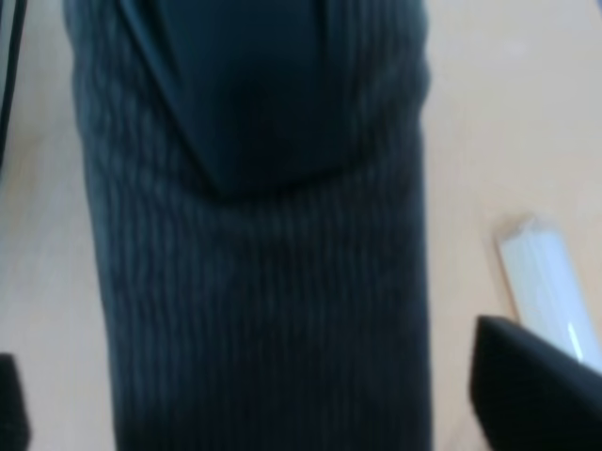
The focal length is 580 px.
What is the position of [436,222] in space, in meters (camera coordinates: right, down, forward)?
(0.107, -0.013, 0.475)

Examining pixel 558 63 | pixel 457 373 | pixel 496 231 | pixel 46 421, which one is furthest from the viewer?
pixel 558 63

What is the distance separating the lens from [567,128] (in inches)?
21.43

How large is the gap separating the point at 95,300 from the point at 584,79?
496mm

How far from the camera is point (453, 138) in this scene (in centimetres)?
51.2

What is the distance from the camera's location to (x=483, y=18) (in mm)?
576

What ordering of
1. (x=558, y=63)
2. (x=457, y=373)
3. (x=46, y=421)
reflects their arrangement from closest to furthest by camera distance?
(x=46, y=421) → (x=457, y=373) → (x=558, y=63)

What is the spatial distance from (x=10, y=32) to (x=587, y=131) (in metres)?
0.50

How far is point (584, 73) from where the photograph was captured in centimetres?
57.8

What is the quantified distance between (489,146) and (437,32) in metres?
0.13

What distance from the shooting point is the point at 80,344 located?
1.253 feet

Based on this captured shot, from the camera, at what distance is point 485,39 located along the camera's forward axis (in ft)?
1.86

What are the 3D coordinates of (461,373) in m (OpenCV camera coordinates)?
(0.114, 0.100, 0.428)

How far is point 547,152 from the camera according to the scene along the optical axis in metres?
0.53

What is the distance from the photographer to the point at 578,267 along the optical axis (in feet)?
1.59

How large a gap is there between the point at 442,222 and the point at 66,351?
298mm

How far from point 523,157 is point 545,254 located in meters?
0.10

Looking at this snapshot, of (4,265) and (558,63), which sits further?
(558,63)

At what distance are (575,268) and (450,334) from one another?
0.13 metres

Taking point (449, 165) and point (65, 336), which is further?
point (449, 165)

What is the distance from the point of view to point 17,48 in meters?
0.45

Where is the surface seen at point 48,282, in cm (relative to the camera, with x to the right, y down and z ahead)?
(-17.4, 3.0, 39.3)

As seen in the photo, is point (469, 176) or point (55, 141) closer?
point (55, 141)
